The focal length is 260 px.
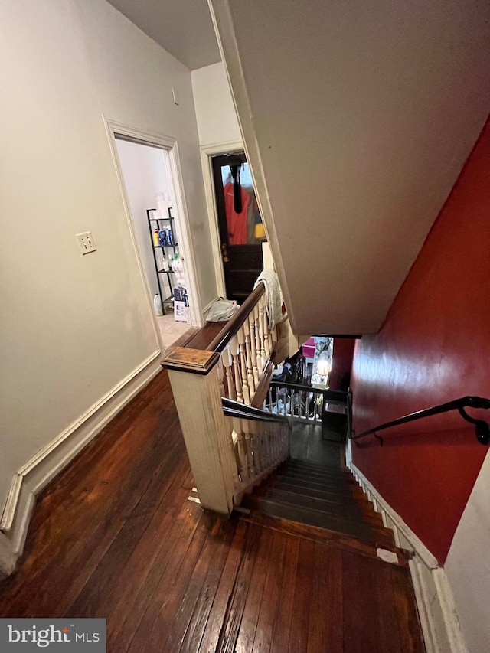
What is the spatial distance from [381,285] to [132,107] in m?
2.33

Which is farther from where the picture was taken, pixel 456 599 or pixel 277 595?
pixel 277 595

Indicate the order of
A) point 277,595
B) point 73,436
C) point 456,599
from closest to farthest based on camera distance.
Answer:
point 456,599 → point 277,595 → point 73,436

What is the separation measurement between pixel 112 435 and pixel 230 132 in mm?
3267

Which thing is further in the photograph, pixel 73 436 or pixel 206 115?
pixel 206 115

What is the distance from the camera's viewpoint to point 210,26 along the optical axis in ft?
7.35

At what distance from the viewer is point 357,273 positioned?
1.18 meters

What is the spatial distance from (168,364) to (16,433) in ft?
3.50

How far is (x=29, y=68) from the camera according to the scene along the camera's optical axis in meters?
1.38

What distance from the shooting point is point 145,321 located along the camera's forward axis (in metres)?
2.32

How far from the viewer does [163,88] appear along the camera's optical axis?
2445 mm

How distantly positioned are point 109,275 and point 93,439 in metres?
1.15

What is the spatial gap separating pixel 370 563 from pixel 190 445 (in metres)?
0.89

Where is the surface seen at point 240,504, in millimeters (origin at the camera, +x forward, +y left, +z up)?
(1445, 27, -976)

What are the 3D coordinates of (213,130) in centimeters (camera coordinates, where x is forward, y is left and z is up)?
(304, 36, 226)

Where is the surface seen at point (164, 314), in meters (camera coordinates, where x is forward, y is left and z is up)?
(4.03, 1.23, 0.19)

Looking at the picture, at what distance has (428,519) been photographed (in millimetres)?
1014

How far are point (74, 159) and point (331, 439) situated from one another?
4.05 metres

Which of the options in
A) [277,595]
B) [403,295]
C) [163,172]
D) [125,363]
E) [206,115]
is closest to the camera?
[277,595]

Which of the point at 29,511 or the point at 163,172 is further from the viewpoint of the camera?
the point at 163,172

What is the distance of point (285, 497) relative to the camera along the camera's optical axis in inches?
66.5

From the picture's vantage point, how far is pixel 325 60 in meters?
0.54

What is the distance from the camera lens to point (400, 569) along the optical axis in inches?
42.3
